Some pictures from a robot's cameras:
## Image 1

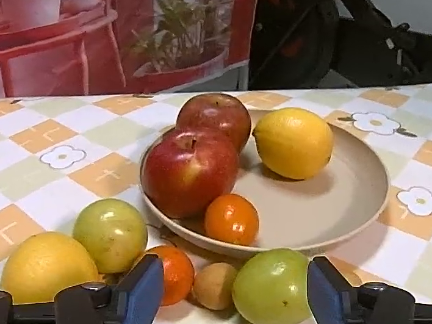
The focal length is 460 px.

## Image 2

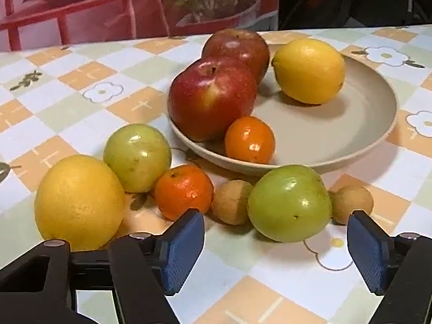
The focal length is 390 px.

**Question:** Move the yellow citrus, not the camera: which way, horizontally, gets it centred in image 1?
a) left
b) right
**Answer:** a)

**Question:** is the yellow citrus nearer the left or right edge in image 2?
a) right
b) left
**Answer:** b)

